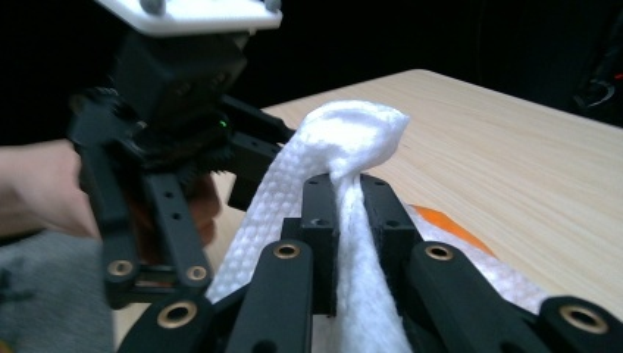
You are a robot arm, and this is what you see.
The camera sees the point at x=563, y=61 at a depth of 137.4 centimeters.
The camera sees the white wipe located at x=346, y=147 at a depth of 10.2 centimeters.
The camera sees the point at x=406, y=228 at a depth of 7.4 centimeters.
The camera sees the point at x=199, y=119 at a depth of 15.5 centimeters.
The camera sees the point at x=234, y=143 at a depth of 15.9 centimeters.
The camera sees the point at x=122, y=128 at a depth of 12.4 centimeters.
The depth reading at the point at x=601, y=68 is 139.7 centimeters.
